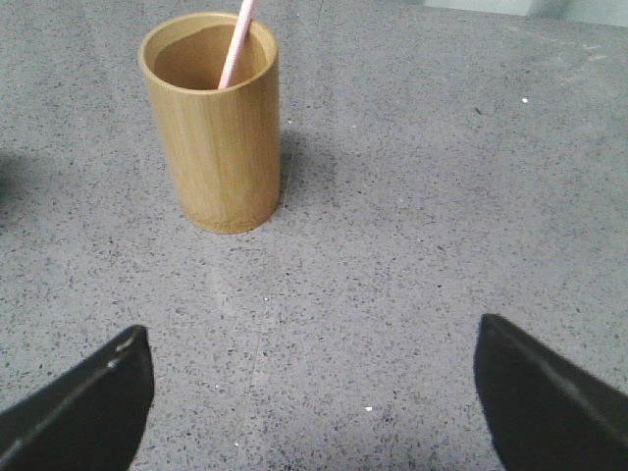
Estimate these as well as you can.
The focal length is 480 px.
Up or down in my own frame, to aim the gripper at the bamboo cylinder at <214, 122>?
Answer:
up
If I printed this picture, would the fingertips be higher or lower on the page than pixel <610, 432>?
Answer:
higher
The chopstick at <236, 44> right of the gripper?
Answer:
nope
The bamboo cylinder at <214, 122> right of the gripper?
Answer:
nope
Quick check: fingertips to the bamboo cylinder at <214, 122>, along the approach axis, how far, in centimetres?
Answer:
about 17.6 centimetres
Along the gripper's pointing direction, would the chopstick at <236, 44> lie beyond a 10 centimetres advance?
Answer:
yep
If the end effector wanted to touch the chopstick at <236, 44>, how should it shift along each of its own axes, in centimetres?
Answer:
left by 5.1 centimetres, then up by 6.9 centimetres, then forward by 22.3 centimetres
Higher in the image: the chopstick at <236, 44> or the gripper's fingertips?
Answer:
the chopstick at <236, 44>
